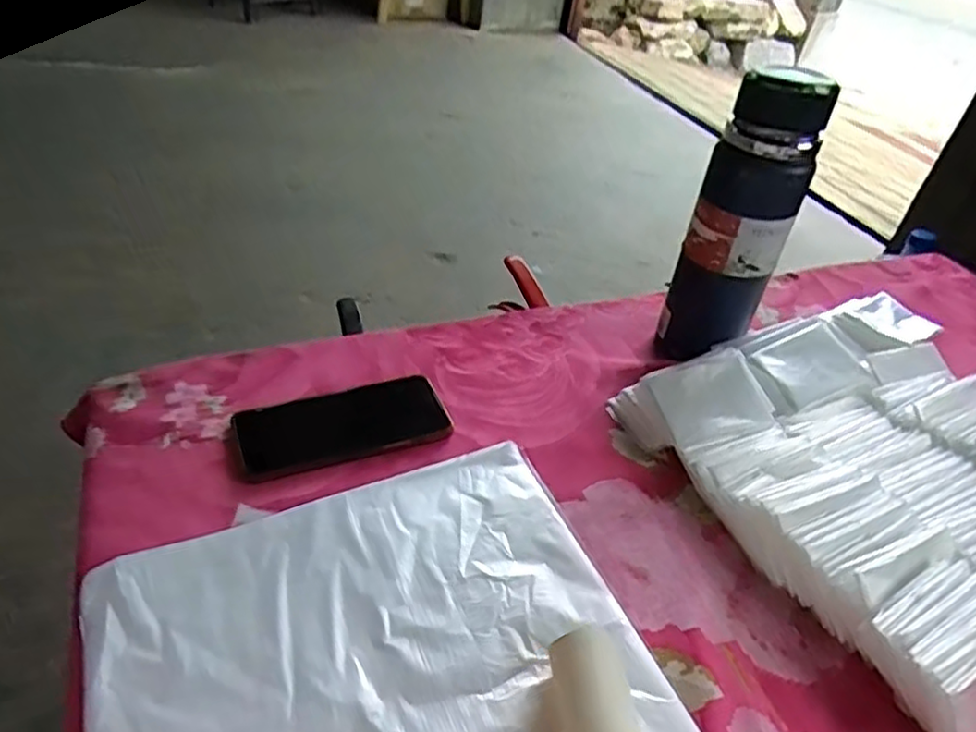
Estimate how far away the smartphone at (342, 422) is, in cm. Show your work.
Edge pixels: (234, 450), (443, 406)
Actual span across the view ≈ 17.1 cm
Span in the image = √((443 - 234)² + (450 - 406)²) = 214 px
Focal length ≈ 690 px
Distance = focal length × actual span / span in the image = 690 × 17.1 / 214 = 55.1 cm
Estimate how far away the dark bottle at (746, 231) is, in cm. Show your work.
Edge pixels: (791, 67), (694, 358)
Actual span across the view ≈ 25.5 cm
Span in the image = √((791 - 694)² + (358 - 67)²) = 307 px
Distance = focal length × actual span / span in the image = 690 × 25.5 / 307 = 57.3 cm
